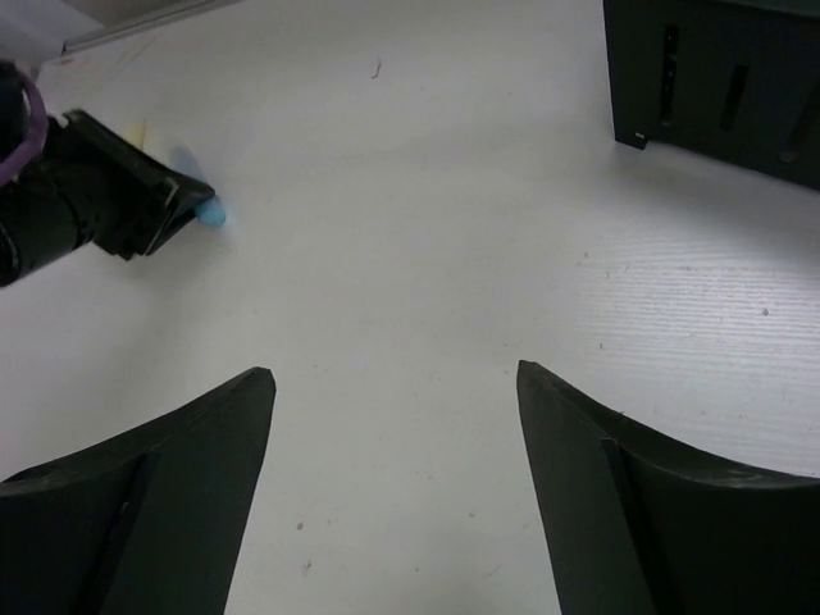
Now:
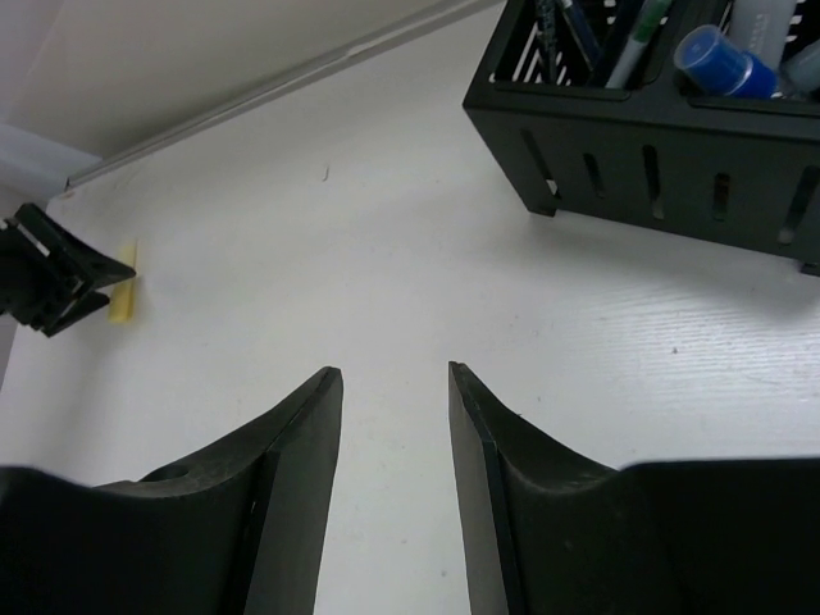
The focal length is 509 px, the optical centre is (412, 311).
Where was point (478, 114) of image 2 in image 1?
[618, 1]
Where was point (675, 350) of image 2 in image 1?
[766, 312]
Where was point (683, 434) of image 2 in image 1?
[762, 402]
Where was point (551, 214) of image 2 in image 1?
[641, 146]
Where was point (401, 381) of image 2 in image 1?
[445, 309]
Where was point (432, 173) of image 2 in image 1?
[503, 83]
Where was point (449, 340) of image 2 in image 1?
[504, 271]
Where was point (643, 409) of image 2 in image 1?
[721, 370]
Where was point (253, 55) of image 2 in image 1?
out of view
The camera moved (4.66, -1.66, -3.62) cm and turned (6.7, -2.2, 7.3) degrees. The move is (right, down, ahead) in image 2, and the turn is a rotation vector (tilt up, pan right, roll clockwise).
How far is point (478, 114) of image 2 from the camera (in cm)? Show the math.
Same point in image 1: (618, 1)
Lens distortion: small
Without the rotation = (618, 1) rotated by (-6.7, 2.2, -7.3) degrees = (591, 51)
Parallax in x = 591 - 478 = 113 px
Pixels from centre = 591 - 412 = 179 px
Depth = (focal length * move right - pixels from centre * move ahead) / parallax = (509 * 4.66 - 179 * (-3.62)) / 113 = (2371.94 - (-647.98)) / 113 = 3019.92 / 113 = 26.7 cm
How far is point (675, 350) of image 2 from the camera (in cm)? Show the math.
Same point in image 1: (766, 312)
Lens distortion: small
Without the rotation = (766, 312) rotated by (-6.7, 2.2, -7.3) degrees = (797, 325)
Parallax in x = 797 - 675 = 122 px
Pixels from centre = 797 - 412 = 385 px
Depth = (focal length * move right - pixels from centre * move ahead) / parallax = (509 * 4.66 - 385 * (-3.62)) / 122 = (2371.94 - (-1393.7)) / 122 = 3765.64 / 122 = 30.9 cm
